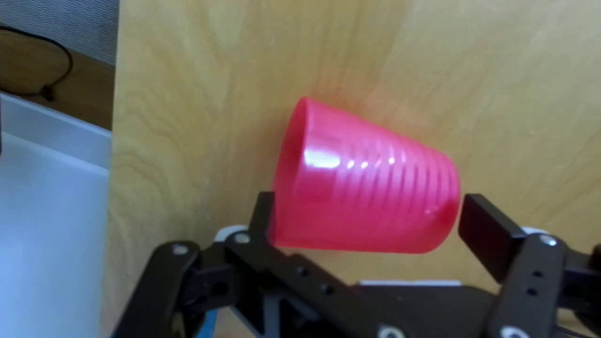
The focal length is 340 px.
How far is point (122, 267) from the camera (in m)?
0.284
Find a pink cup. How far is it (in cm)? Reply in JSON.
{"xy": [366, 188], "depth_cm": 15.3}
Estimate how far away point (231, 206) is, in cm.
24.2
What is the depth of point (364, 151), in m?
0.157
